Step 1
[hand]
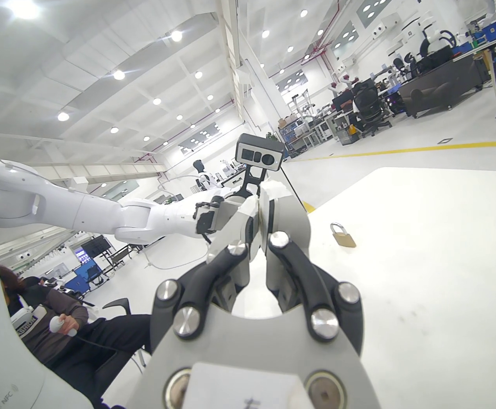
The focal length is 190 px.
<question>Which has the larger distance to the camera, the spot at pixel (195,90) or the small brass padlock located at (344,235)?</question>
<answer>The spot at pixel (195,90)</answer>
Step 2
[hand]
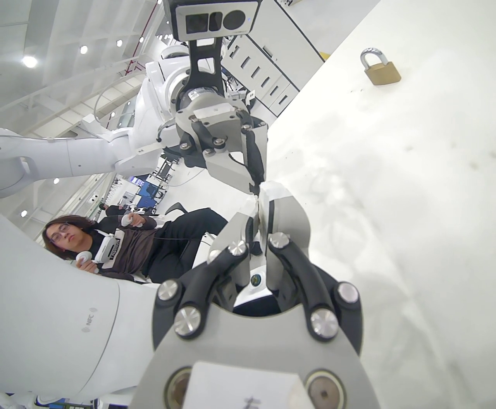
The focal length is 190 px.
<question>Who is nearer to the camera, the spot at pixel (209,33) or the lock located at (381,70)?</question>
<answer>The spot at pixel (209,33)</answer>
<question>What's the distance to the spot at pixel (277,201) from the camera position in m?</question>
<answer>Around 0.11 m</answer>
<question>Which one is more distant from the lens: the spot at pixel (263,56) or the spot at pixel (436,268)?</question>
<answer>The spot at pixel (263,56)</answer>
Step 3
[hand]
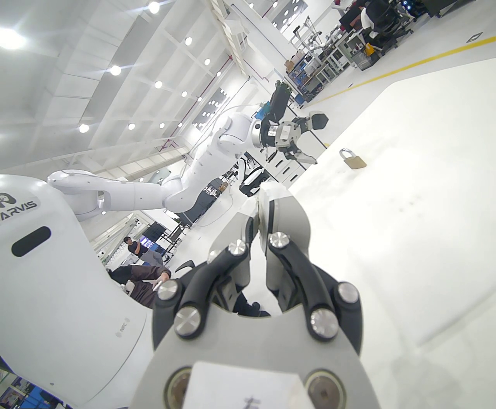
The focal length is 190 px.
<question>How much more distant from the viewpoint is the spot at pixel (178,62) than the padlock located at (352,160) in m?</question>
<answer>Around 4.12 m</answer>
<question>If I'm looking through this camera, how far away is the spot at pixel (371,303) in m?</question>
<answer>Around 0.23 m</answer>
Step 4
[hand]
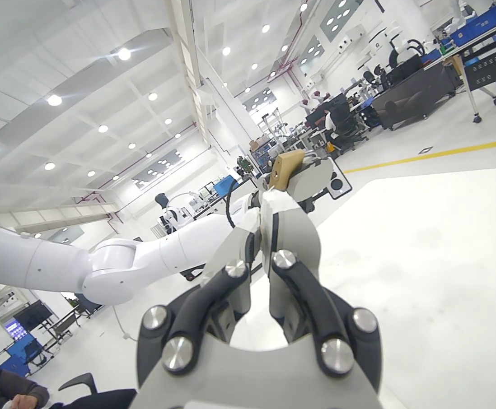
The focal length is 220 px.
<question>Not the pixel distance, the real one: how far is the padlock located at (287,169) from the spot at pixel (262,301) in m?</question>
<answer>Around 0.46 m</answer>
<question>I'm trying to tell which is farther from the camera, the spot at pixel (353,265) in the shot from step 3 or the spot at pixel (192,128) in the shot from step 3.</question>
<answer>The spot at pixel (192,128) in the shot from step 3</answer>
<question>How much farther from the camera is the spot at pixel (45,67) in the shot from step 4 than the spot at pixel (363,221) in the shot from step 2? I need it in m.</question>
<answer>2.45 m</answer>
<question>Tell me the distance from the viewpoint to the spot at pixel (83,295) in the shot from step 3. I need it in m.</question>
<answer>Around 0.32 m</answer>
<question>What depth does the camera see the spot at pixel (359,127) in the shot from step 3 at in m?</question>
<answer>Around 0.58 m</answer>
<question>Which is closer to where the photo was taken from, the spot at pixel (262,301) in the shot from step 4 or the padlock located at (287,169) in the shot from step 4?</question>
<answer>The padlock located at (287,169) in the shot from step 4</answer>
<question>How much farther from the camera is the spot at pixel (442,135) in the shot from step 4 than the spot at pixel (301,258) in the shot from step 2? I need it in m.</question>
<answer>2.48 m</answer>
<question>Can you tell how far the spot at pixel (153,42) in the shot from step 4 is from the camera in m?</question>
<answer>Around 3.53 m</answer>
